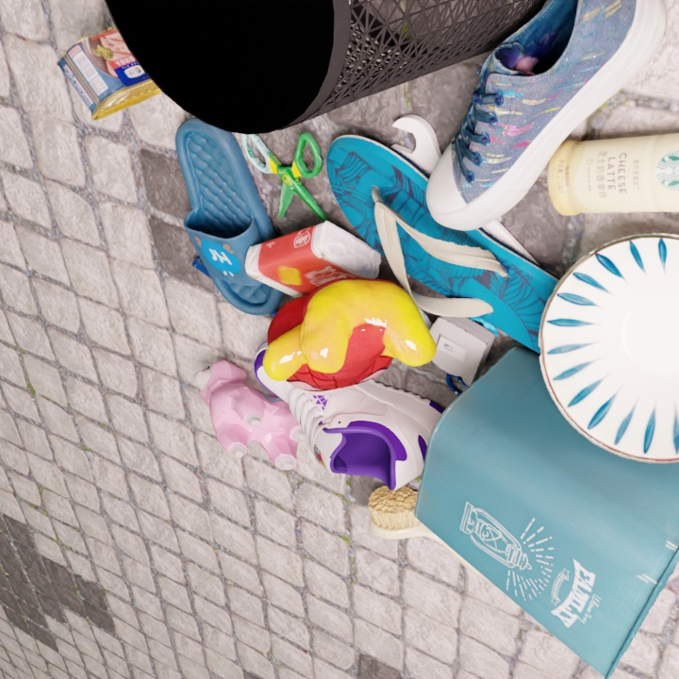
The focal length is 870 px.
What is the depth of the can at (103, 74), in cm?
79.4
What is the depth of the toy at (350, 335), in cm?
81.7
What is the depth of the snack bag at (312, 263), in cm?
83.6
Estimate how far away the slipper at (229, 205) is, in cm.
87.7
